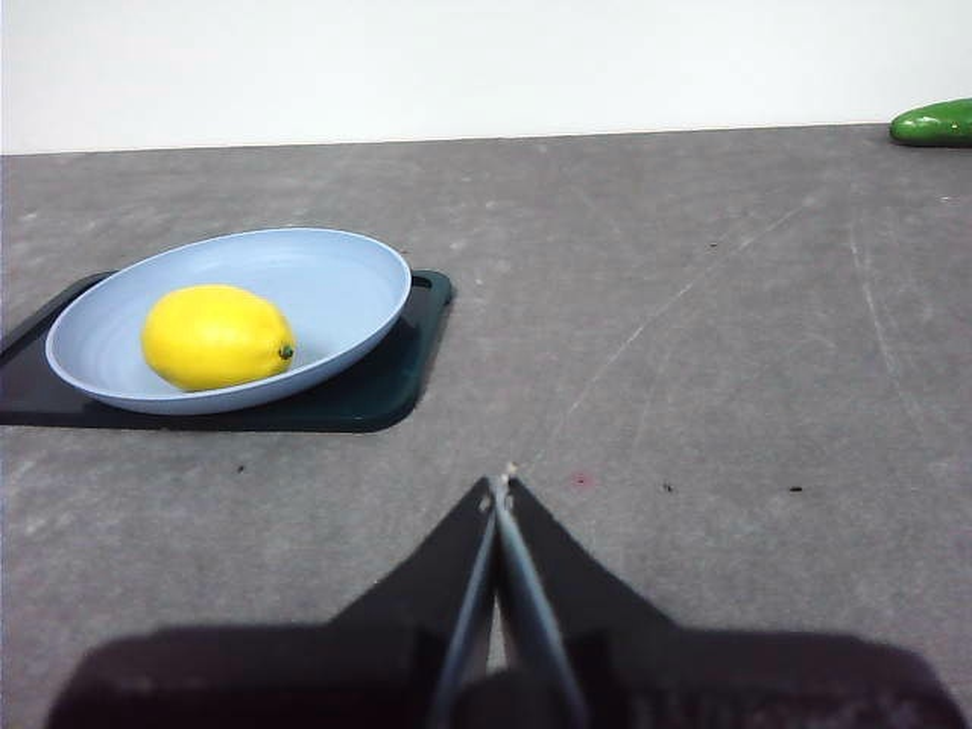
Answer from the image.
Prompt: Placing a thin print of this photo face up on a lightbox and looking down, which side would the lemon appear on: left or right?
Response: left

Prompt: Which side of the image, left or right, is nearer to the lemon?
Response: left

